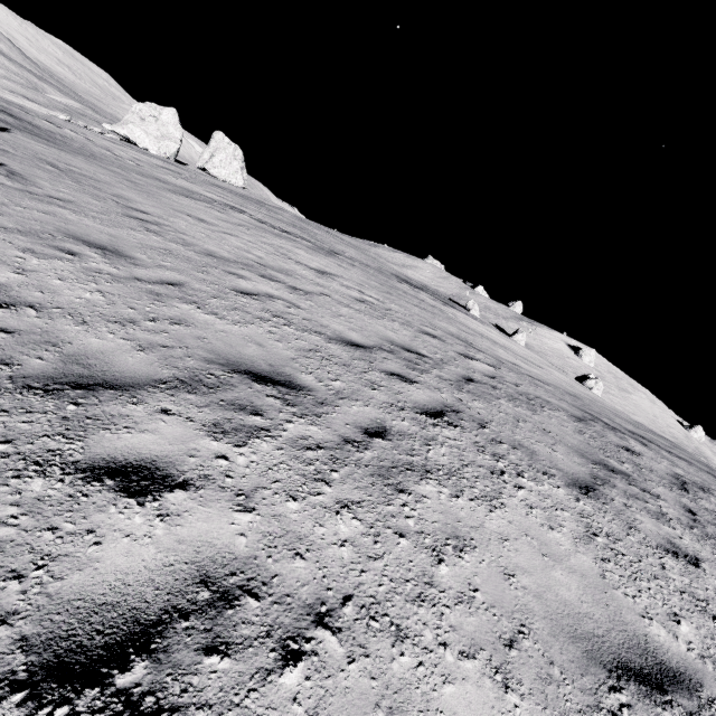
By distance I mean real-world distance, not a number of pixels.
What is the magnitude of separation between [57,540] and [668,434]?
72.2 m

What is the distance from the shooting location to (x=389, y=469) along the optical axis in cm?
355

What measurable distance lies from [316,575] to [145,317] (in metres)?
3.73

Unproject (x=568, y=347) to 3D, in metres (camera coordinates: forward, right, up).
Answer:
(70.56, 41.57, 2.09)

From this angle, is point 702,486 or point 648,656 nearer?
point 648,656

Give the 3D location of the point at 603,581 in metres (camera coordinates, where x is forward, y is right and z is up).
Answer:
(3.29, 2.26, -2.05)

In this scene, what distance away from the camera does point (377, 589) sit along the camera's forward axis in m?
2.38

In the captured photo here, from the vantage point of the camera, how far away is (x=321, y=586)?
2.25m

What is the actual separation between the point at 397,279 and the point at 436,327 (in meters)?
9.99

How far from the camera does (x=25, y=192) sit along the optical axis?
22.5 ft

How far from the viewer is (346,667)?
1912 millimetres

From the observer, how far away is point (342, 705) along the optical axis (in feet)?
5.79

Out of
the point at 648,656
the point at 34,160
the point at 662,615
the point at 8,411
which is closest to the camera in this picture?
the point at 8,411

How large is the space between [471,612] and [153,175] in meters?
19.8

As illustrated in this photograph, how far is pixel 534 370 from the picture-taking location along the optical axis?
13352mm

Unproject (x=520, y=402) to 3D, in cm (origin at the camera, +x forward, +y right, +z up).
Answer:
(762, 346, -94)

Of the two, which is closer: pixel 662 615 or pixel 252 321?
pixel 662 615

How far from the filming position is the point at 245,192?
38750mm

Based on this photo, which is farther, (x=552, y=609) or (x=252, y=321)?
(x=252, y=321)

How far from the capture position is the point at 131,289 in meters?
4.98

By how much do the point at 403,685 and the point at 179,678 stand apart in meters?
1.14

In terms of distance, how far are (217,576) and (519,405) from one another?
669cm

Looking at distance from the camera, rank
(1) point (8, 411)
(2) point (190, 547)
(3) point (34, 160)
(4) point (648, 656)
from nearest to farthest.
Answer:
1. (2) point (190, 547)
2. (1) point (8, 411)
3. (4) point (648, 656)
4. (3) point (34, 160)
